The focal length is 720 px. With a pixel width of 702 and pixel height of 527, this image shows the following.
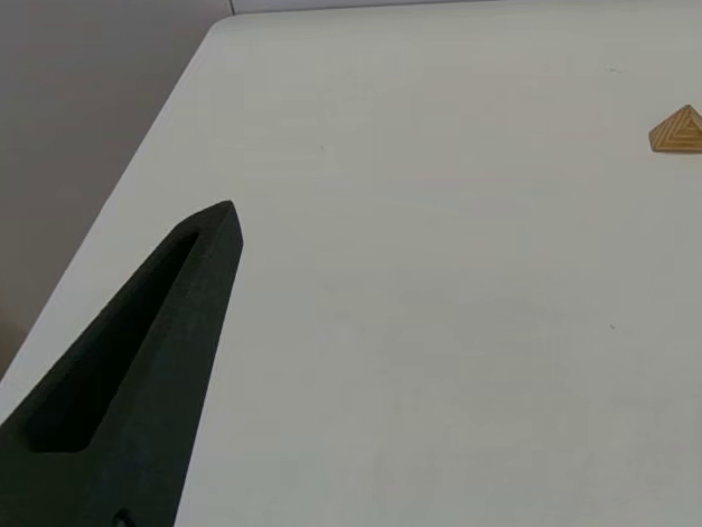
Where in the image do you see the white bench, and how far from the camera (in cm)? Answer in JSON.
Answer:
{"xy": [459, 368], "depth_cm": 36.3}

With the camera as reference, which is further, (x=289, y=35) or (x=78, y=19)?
(x=78, y=19)

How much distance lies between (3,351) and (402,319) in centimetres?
105.6

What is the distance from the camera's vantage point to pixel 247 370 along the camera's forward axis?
38.5 cm

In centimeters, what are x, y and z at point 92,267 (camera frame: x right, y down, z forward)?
(-15.2, 0.2, 46.4)

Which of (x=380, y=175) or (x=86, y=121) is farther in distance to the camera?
(x=86, y=121)

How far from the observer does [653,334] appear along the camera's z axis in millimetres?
357

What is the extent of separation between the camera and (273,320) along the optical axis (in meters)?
0.408

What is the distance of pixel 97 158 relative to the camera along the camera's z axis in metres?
0.887

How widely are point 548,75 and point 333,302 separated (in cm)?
28.6

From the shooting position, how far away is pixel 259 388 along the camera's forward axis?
1.228 feet

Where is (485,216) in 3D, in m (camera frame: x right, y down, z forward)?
(0.085, -0.029, 0.446)

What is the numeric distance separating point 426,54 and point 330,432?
0.382 metres

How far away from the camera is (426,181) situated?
0.483 meters

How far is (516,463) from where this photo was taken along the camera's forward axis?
12.49 inches

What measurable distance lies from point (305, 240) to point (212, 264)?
1.125 ft

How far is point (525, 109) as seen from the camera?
53.2cm

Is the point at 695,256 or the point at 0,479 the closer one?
the point at 0,479
